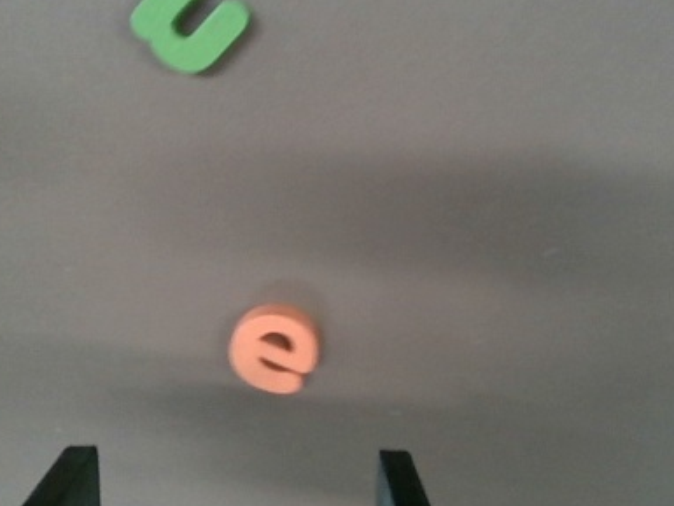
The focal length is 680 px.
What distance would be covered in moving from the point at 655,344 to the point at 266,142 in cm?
12.9

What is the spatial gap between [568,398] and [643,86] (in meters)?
0.095

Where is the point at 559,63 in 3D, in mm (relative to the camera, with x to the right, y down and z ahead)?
(58, -50, 181)

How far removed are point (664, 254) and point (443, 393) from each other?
0.075m

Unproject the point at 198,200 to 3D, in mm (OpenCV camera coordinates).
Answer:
(-40, -15, 192)

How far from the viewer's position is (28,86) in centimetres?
18.0

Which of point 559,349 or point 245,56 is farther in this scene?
point 559,349

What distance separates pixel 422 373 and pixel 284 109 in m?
0.091

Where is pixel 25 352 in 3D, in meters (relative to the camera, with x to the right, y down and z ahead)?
(-0.098, 0.031, 0.207)

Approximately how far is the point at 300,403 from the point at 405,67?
10.7 centimetres

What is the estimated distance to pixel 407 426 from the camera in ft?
0.714

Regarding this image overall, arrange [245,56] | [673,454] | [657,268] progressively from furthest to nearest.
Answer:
[673,454] → [657,268] → [245,56]

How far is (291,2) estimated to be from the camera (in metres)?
0.174

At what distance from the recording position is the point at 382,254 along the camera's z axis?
0.650 feet

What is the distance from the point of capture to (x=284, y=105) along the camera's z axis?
0.601 ft

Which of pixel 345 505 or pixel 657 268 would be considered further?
pixel 345 505

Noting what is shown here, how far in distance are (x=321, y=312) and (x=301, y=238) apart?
0.078ft

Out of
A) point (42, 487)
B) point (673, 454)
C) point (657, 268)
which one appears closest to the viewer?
point (42, 487)

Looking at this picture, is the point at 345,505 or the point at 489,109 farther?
the point at 345,505

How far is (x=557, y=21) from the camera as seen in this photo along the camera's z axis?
0.582ft

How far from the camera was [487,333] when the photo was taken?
0.680 feet

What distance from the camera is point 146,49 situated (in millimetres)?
177

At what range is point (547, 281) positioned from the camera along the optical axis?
0.202 meters
